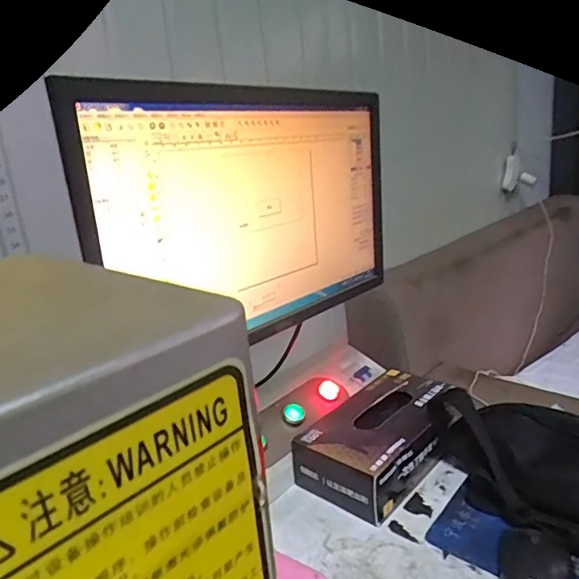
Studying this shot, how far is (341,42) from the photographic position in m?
1.030

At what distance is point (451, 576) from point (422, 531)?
0.195 ft

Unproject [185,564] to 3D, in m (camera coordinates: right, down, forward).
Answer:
(-0.020, 0.054, 0.099)

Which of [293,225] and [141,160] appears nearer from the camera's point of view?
[141,160]

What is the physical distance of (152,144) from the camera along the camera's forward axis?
16.79 inches

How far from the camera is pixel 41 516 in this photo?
2.99 inches

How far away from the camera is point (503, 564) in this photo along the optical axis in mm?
451

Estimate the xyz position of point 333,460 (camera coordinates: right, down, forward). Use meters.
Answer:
(0.049, 0.190, 0.561)

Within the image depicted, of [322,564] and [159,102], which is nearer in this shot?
[159,102]

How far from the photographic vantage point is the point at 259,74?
84.5cm

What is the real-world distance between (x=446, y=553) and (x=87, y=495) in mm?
517

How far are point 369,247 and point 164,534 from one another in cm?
61.2

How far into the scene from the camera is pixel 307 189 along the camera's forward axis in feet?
1.905

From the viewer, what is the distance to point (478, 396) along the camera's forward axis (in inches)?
40.02

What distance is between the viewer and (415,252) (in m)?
1.174

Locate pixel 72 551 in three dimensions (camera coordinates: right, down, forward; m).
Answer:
(-0.035, 0.042, 0.081)

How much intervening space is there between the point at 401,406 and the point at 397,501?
0.120m

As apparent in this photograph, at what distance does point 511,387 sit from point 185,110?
0.876m

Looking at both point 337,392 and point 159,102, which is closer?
point 159,102

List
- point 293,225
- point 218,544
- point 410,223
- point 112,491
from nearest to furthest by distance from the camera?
point 112,491 < point 218,544 < point 293,225 < point 410,223

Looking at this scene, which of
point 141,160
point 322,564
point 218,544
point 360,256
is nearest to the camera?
point 218,544

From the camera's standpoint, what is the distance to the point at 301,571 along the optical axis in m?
0.463

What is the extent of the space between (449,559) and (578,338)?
1277 millimetres
